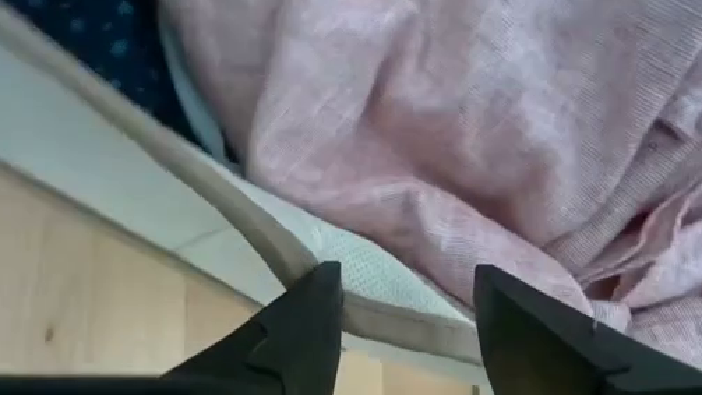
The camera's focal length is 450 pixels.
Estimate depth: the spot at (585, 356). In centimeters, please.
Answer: 6.2 cm
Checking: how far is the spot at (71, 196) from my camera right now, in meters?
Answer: 0.231 m
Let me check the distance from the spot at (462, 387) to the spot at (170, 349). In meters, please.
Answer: 0.231 m
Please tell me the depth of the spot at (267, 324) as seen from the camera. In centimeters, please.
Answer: 7.2 cm
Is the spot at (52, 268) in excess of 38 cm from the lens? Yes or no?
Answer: No
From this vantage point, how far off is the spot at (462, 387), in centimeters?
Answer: 36.1 cm
